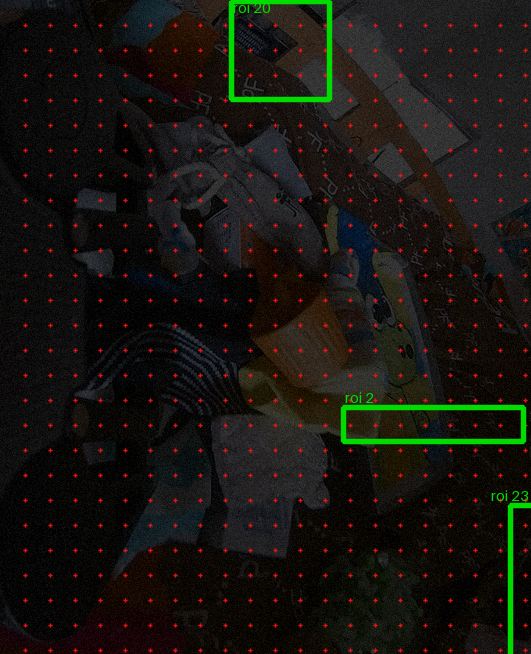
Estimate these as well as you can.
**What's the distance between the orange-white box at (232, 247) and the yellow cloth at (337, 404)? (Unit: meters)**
Around 0.131 metres, point to point.

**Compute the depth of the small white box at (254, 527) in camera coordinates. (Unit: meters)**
I'd say 0.167 metres.

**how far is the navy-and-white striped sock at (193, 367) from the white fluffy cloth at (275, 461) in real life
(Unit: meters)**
About 0.075 metres, straight-line.

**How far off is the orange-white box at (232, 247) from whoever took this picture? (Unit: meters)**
I'd say 0.227 metres.

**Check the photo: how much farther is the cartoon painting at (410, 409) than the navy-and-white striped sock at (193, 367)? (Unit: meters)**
0.255 metres, approximately.

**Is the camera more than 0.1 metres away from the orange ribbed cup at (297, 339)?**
Yes

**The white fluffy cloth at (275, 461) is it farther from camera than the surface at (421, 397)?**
No

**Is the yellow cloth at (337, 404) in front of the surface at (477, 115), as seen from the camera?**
Yes

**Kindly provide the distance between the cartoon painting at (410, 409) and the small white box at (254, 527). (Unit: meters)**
Just about 0.325 metres.

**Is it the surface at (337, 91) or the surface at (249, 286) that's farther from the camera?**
Probably the surface at (337, 91).

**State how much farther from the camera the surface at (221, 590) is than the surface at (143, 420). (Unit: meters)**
By about 0.065 metres.

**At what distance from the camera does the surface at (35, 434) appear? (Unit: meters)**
0.041 metres or so.

